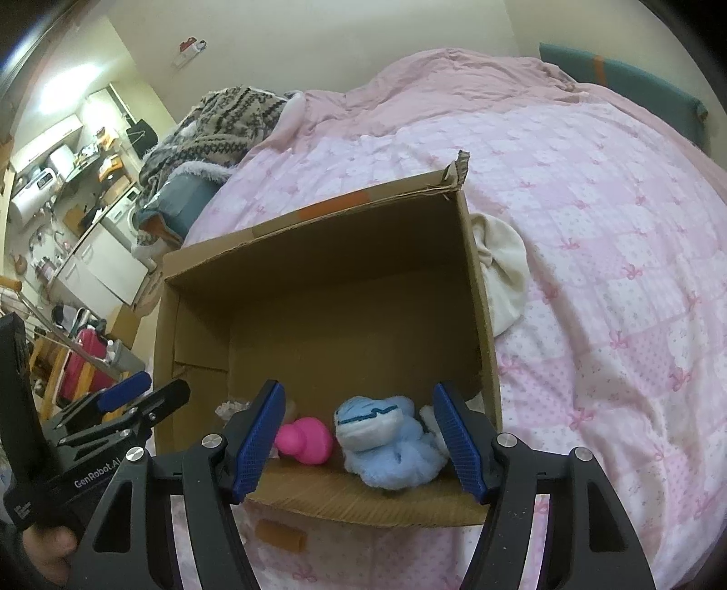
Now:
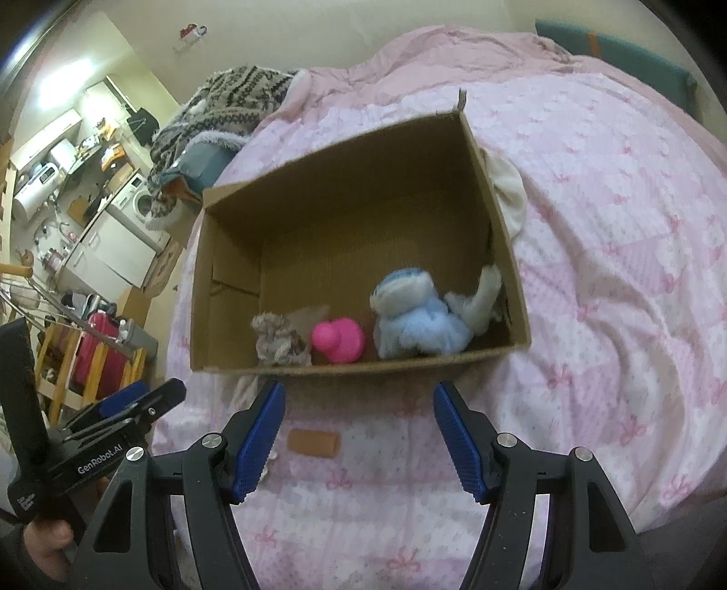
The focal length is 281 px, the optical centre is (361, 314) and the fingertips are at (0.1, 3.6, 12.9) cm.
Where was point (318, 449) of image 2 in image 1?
[285, 543]
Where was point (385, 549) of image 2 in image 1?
out of view
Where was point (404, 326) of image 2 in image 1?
[366, 469]
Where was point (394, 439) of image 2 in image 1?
[358, 547]
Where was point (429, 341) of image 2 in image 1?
[392, 484]
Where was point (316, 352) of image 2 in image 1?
[282, 454]
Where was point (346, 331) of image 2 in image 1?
[312, 435]
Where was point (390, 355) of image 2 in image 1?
[355, 475]
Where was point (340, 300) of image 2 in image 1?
[309, 396]
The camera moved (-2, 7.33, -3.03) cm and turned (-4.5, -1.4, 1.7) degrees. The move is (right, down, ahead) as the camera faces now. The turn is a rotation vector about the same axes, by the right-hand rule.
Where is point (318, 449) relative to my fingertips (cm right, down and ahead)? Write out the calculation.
In image 1: (285, 543)
Lens distortion: too large to triangulate
Depth ≈ 23.5 cm
Right of the camera ≈ -3.9 cm
Down from the camera ≈ 12.4 cm
Offset = (right, down, depth) − fingertips = (-3.9, 12.4, 23.5) − (0.1, 3.6, 12.9) = (-4.0, 8.8, 10.6) cm
Between the fingers? no
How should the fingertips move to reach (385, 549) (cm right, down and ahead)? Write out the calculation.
In image 1: out of view, so can't triangulate
Depth ≈ 15.2 cm
Right of the camera ≈ 1.8 cm
Down from the camera ≈ 17.4 cm
Offset = (right, down, depth) − fingertips = (1.8, 17.4, 15.2) − (0.1, 3.6, 12.9) = (1.7, 13.8, 2.3) cm
Between the fingers? no
